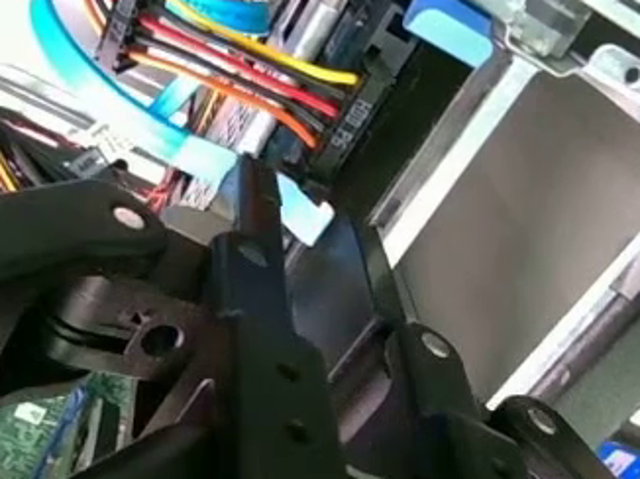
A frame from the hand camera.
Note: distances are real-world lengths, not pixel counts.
est. distance the spot at pixel (169, 434) to the spot at pixel (574, 438) = 0.068 metres
est. distance the spot at pixel (30, 338) to the spot at pixel (527, 315) = 0.160 metres
est. distance the spot at pixel (342, 110) to the spot at pixel (189, 474) = 0.092 metres
depth reading for the spot at pixel (342, 110) = 0.155 metres
the spot at pixel (527, 315) z-depth = 0.227 metres
